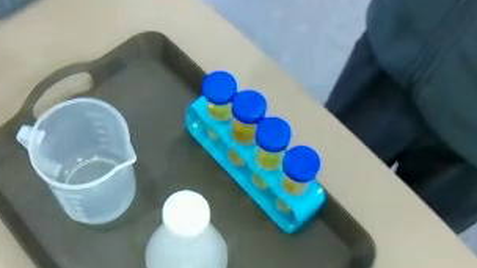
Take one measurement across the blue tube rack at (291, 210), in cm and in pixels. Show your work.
Physical span ≈ 17.5 cm
Edges: (194, 101), (311, 217)
Span in pixels = √((311 - 194)² + (217 - 101)²) = 165 px
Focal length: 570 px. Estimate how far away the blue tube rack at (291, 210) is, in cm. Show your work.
Depth = focal length × physical span / span in pixels = 570 × 17.5 / 165 = 60.5 cm
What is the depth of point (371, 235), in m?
0.57
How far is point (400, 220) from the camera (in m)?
0.61
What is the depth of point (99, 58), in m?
0.67
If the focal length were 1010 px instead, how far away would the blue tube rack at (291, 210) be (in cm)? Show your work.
Depth = focal length × physical span / span in pixels = 1010 × 17.5 / 165 = 107.1 cm
